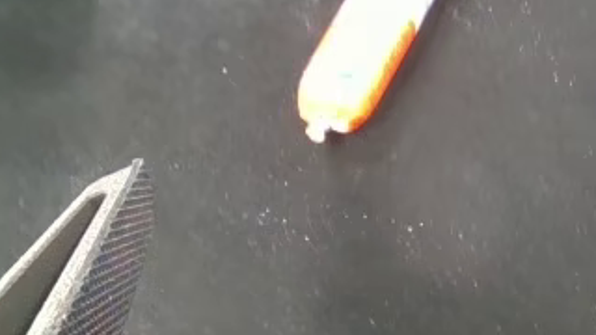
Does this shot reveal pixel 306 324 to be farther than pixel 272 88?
No

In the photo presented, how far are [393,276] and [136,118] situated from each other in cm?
11.0

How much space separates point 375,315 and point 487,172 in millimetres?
66

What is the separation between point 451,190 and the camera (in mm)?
209

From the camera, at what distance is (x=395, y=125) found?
22.3cm

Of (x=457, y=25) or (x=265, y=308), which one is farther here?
(x=457, y=25)

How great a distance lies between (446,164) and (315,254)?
57 millimetres

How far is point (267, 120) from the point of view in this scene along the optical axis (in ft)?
0.741

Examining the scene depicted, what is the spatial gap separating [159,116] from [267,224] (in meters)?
0.060

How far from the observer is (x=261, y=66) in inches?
9.34

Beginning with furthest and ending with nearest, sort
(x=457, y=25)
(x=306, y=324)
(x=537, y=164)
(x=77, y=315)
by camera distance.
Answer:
(x=457, y=25) > (x=537, y=164) > (x=306, y=324) > (x=77, y=315)

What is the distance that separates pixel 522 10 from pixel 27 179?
0.657ft

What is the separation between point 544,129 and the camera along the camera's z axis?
0.219m

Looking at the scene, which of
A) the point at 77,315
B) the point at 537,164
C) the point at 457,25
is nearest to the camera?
the point at 77,315

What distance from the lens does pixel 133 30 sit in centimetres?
24.7

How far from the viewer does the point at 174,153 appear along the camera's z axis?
0.725 ft

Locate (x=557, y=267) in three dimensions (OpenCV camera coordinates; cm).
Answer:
(8.7, 3.3, 19.5)

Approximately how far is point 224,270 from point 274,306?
0.068 feet

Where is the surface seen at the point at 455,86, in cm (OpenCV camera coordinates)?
(6.0, -3.0, 22.9)

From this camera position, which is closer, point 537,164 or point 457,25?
point 537,164

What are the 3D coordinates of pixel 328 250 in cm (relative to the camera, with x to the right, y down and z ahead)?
(1.1, 2.8, 20.2)

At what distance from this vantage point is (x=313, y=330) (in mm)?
189

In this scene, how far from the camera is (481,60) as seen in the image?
0.235m
